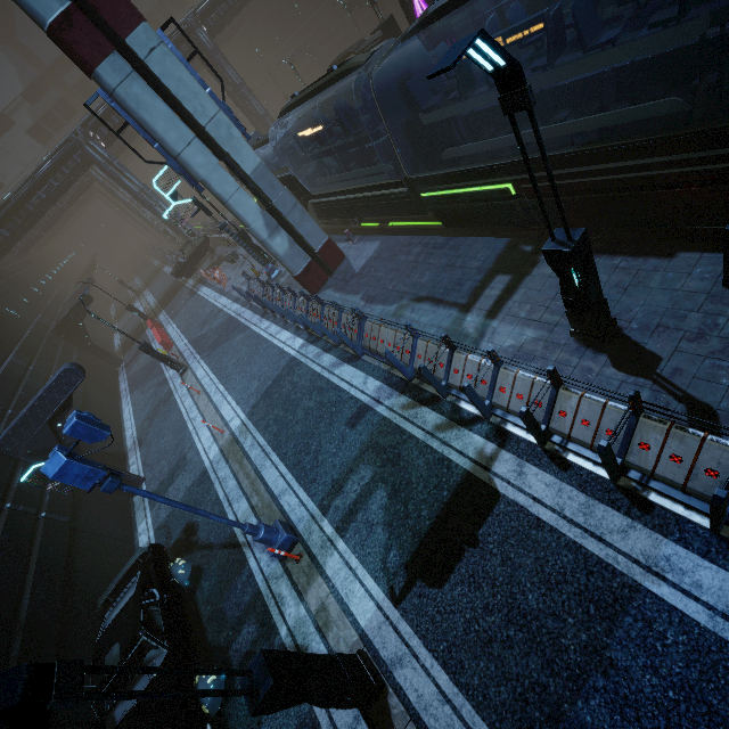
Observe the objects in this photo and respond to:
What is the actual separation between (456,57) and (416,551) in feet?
24.2

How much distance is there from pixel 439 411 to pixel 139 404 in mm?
19514

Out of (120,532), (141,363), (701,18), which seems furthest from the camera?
(141,363)

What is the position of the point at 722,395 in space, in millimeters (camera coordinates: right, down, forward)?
(5394, 472, 5488)

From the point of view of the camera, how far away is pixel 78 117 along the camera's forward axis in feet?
188

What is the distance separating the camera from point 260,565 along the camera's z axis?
9039 mm

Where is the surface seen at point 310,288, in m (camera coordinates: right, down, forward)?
(-2.25, -3.16, 15.19)

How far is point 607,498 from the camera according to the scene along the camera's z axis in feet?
18.5

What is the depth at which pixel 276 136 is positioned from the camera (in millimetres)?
15391

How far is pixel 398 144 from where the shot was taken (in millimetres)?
10367

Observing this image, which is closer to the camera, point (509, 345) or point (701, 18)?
point (701, 18)

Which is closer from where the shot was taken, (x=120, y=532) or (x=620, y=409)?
(x=620, y=409)

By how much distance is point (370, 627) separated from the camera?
668 cm

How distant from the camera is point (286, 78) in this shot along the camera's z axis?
49781 millimetres

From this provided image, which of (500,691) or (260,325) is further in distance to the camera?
(260,325)

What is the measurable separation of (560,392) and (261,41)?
200 ft

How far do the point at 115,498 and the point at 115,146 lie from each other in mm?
44744

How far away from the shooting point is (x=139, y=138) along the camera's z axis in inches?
2143

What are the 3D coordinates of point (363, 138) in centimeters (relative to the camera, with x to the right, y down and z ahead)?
(-2, -693, 1117)

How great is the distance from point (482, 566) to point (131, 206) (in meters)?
53.4

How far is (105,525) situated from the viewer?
42.2 ft

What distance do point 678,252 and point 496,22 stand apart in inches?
251

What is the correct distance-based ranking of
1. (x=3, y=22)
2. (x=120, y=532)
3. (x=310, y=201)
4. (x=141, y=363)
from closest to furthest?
(x=120, y=532)
(x=310, y=201)
(x=141, y=363)
(x=3, y=22)
